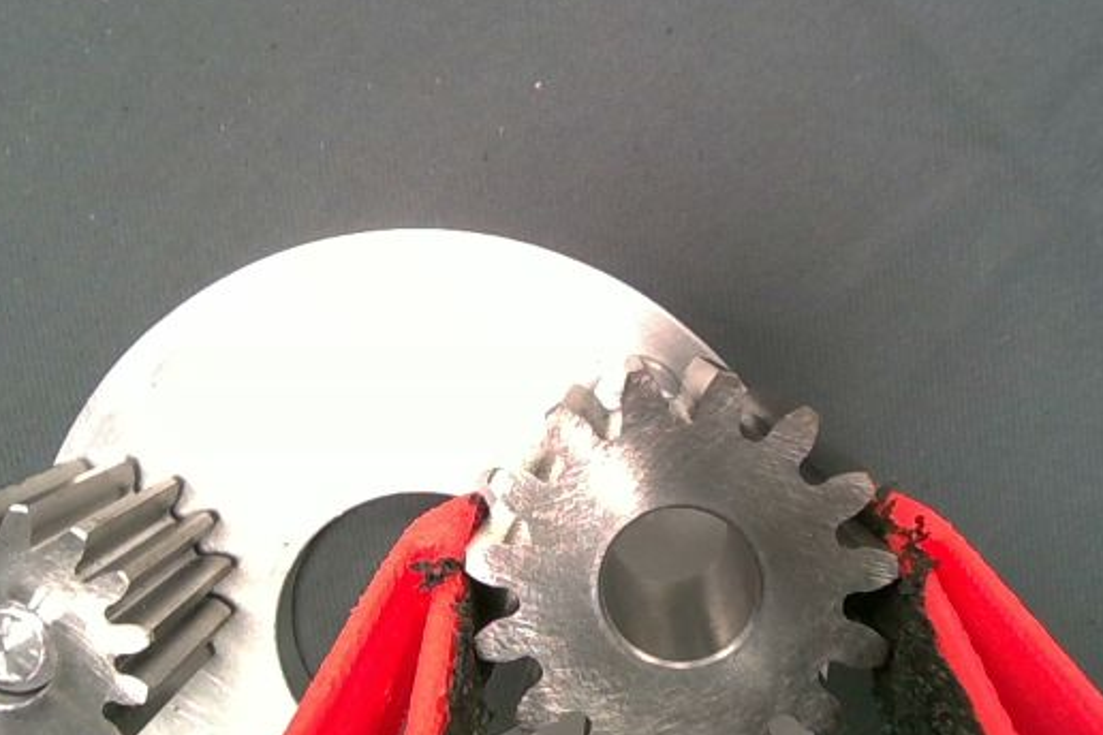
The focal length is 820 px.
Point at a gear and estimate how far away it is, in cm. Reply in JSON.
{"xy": [702, 569], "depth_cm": 8.4}
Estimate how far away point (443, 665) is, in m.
0.068
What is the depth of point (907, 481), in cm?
14.9
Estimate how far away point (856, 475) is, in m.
0.078
